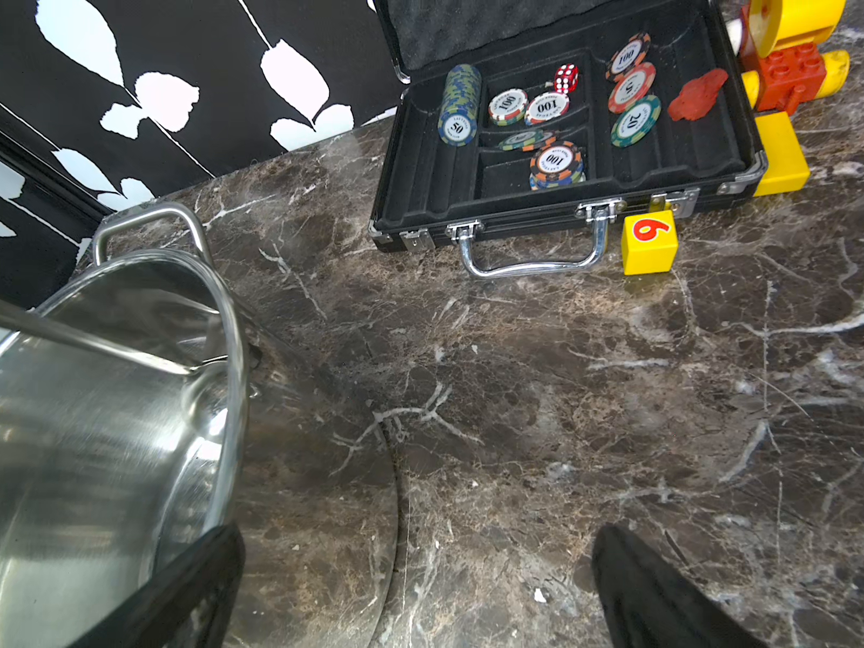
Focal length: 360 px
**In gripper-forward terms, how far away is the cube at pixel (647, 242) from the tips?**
171 mm

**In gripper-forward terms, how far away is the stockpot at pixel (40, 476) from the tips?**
115 mm

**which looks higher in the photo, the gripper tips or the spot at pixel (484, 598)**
The gripper tips

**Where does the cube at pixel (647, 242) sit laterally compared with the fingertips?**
Right: 149 mm

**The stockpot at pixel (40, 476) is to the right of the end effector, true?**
No

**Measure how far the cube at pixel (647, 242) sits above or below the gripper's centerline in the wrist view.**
Up: 33 mm

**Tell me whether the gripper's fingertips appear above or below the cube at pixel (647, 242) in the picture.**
Below

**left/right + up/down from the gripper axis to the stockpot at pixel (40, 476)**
Left: 256 mm / down: 104 mm

